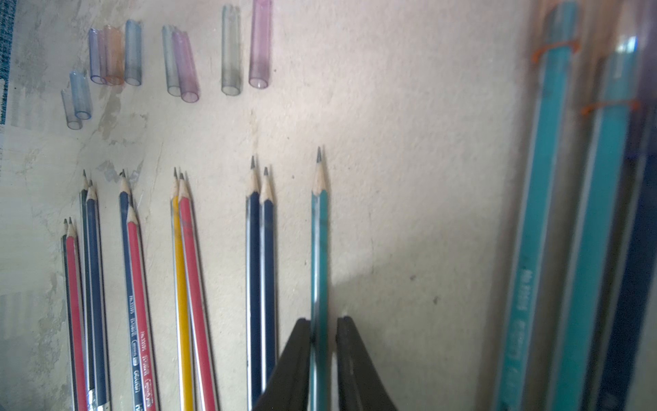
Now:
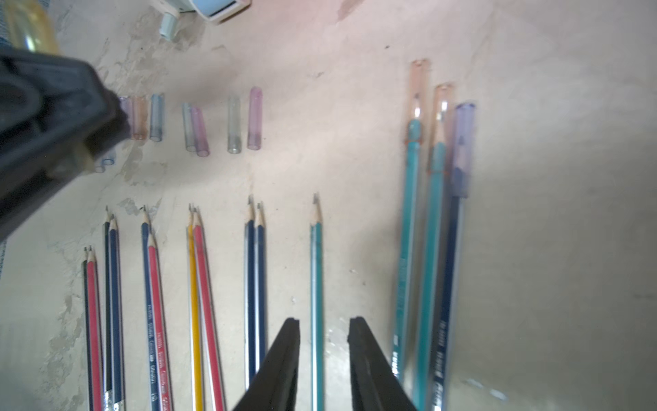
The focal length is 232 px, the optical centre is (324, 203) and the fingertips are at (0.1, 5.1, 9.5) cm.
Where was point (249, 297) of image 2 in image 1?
[253, 302]
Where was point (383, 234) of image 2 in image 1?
[472, 220]
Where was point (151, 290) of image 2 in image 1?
[132, 279]
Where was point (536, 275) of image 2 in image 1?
out of view
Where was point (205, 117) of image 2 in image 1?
[193, 45]
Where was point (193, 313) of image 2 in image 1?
[181, 313]
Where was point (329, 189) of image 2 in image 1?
[377, 145]
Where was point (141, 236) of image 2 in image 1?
[120, 210]
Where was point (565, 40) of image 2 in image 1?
out of view
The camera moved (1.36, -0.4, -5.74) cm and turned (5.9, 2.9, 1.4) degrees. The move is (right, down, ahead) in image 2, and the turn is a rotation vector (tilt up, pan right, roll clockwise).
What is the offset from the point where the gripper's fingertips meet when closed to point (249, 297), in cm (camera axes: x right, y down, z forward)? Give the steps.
Same point in image 1: (253, 302)
Lens distortion: small
Without the rotation = (253, 302) rotated by (-5.9, -2.9, -1.4) degrees = (239, 336)
Shift in y = 336 - 297 = 39 px
Pixels from centre = 336 - 203 = 133 px
Depth = (focal length * move down - pixels from centre * move ahead) / shift = (232 * (-0.4) - 133 * (-5.74)) / 39 = (-92.8 - (-763.42)) / 39 = 670.62 / 39 = 17.2 cm
Right of the camera ≈ -5.5 cm
Down from the camera ≈ 6.5 cm
From the fingertips = (right, down, depth) - fingertips = (-5.5, 6.5, 17.2) - (0.1, 5.1, 9.5) = (-5.6, 1.4, 7.7) cm
Between the fingers? no
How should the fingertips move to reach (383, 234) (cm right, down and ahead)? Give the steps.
Same point in image 1: (472, 220)
Lens distortion: small
Without the rotation = (472, 220) rotated by (-5.9, -2.9, -1.4) degrees = (458, 240)
Shift in x = 458 - 383 = 75 px
Pixels from centre = 458 - 324 = 134 px
Depth = (focal length * move right - pixels from centre * move ahead) / shift = (232 * 1.36 - 134 * (-5.74)) / 75 = (315.52 - (-769.16)) / 75 = 1084.68 / 75 = 14.5 cm
Right of the camera = (x - centre x) * depth / focal length = (383 - 324) * 14.5 / 232 = 3.7 cm
Down from the camera = (y - centre y) * depth / focal length = (234 - 203) * 14.5 / 232 = 1.9 cm
From the fingertips = (right, down, depth) - fingertips = (3.7, 1.9, 14.5) - (0.1, 5.1, 9.5) = (3.6, -3.2, 5.0) cm
Between the fingers? no
